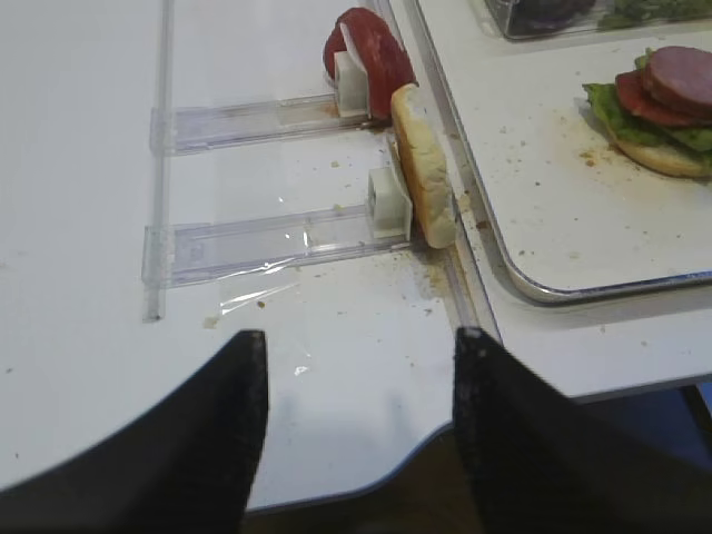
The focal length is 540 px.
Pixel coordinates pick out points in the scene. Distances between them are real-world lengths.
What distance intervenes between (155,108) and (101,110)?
3.7 centimetres

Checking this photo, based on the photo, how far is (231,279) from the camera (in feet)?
1.03

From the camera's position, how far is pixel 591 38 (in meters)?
0.42

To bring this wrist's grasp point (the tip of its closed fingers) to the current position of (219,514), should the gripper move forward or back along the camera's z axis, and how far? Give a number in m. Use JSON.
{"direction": "back", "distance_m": 0.036}

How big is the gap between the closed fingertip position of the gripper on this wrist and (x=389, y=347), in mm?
172

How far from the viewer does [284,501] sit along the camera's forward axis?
250 millimetres

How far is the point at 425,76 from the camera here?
1.317 feet

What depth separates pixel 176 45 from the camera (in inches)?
16.82

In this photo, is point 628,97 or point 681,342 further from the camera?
point 628,97

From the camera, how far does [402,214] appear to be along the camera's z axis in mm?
299

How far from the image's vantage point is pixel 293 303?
0.999ft

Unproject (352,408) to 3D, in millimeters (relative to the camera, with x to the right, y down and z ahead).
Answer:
(-3, 83, 272)

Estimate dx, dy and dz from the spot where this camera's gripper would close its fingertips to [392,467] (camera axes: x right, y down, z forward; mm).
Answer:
(15, 78, 136)

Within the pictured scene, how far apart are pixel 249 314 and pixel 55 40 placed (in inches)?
11.74

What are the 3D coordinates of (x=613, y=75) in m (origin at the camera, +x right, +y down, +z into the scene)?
(0.185, -0.120, 0.397)

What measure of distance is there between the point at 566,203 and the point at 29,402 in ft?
1.04

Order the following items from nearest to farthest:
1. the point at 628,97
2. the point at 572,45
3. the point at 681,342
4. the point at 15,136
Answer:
the point at 681,342 < the point at 628,97 < the point at 15,136 < the point at 572,45

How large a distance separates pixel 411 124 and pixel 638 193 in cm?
16.9

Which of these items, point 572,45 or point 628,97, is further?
point 572,45

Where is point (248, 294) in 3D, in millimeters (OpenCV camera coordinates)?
(-61, 30, 308)

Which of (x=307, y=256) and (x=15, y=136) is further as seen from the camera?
(x=15, y=136)

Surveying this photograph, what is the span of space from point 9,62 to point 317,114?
24.5cm

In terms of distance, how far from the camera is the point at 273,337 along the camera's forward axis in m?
0.29

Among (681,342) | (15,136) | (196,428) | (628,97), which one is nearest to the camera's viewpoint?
(196,428)

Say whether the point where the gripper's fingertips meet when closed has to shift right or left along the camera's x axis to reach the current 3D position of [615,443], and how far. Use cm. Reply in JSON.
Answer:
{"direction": "right", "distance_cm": 3.3}

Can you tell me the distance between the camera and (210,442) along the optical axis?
8.1 cm

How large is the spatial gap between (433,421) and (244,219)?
0.16 m
